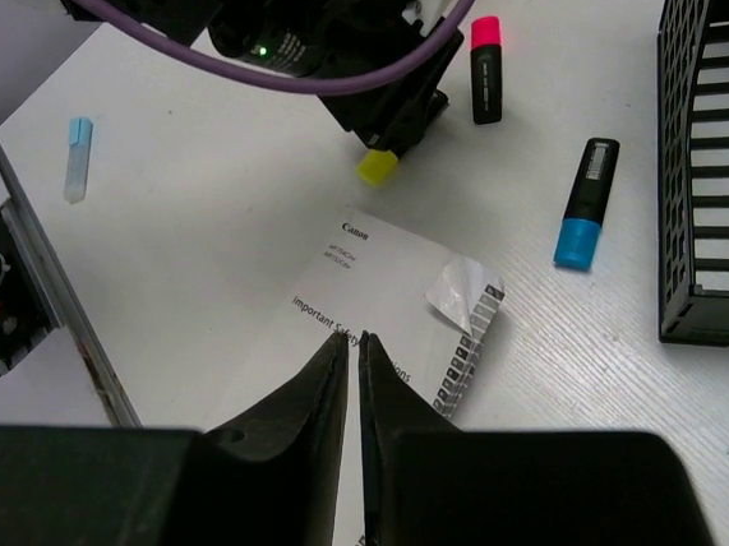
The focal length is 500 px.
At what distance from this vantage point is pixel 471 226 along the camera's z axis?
1.326ft

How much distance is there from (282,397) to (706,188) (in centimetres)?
37.1

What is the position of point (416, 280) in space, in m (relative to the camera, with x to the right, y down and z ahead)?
(0.039, 0.005, 0.374)

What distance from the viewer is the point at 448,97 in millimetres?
458

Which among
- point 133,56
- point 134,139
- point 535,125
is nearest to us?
point 535,125

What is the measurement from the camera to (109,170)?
1.968ft

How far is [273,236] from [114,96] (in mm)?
351

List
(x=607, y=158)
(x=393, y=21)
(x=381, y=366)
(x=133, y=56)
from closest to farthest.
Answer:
1. (x=381, y=366)
2. (x=393, y=21)
3. (x=607, y=158)
4. (x=133, y=56)

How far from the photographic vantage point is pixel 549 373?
1.124 ft

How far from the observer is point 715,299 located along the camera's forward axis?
0.242m

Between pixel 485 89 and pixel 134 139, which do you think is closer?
pixel 485 89

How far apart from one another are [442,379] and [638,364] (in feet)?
0.429

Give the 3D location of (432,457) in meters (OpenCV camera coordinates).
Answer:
(0.004, 0.012, 0.032)

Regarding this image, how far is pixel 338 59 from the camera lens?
0.999 feet

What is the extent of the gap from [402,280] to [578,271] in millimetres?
129

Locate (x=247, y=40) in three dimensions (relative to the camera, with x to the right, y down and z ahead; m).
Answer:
(-0.062, -0.123, 0.269)

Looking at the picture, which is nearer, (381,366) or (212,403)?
(381,366)

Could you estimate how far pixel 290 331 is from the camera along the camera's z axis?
16.70 inches

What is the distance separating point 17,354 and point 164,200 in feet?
0.745

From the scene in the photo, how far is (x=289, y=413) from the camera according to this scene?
0.086 metres

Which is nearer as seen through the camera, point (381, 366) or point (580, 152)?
point (381, 366)

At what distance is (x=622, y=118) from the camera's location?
391 mm

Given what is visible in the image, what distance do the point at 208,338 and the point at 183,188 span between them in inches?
7.08
